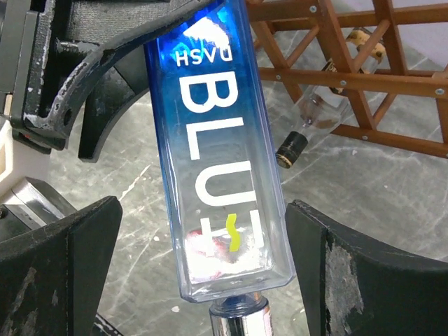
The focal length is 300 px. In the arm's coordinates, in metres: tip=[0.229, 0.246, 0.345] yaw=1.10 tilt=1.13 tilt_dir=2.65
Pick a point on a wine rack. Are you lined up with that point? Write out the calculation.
Wine rack: pixel (402, 84)
Going straight down, the gripper lands at: (203, 204)
Error right in the image ≈ 0.210 m
Error up in the image ≈ 0.147 m
Image right, in the arm's axes = (cos(yaw), sin(yaw)) = (cos(1.10), sin(1.10)) = (0.454, 0.891)
Image up, in the arm's axes = (-sin(yaw), cos(yaw)) = (-0.891, 0.454)
Move = error right * image right + error up * image up = 0.210 * (0.454, 0.891) + 0.147 * (-0.891, 0.454) = (-0.036, 0.254) m
Goal = tip + move = (0.229, 0.246) + (-0.036, 0.254) = (0.193, 0.500) m
Distance to move = sqrt((-0.036)^2 + 0.254^2) = 0.257 m
Lined up (within 0.02 m)? 0.257 >= 0.02, so no
